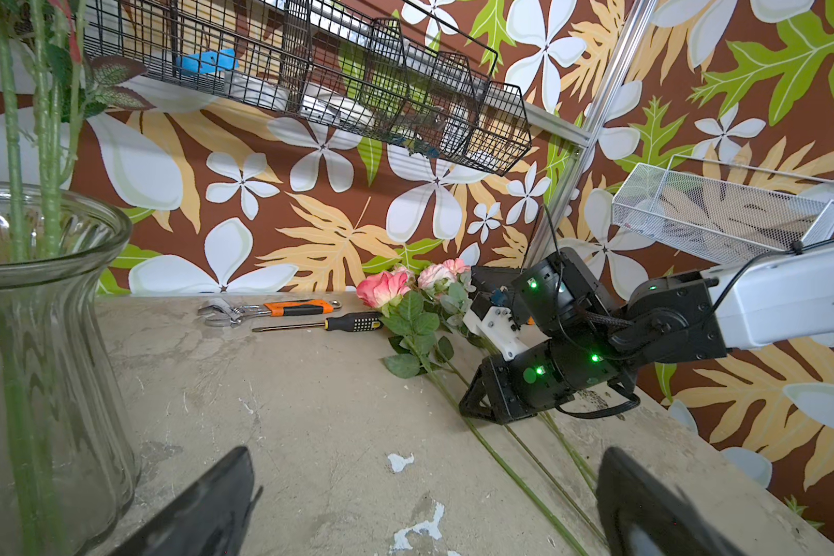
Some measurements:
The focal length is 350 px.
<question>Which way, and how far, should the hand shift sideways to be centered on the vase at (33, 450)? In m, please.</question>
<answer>Left: 0.221 m</answer>
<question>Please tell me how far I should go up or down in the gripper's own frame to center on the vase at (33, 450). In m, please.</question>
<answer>Down: 0.084 m</answer>
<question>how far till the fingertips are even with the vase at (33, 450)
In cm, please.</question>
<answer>6.9 cm</answer>
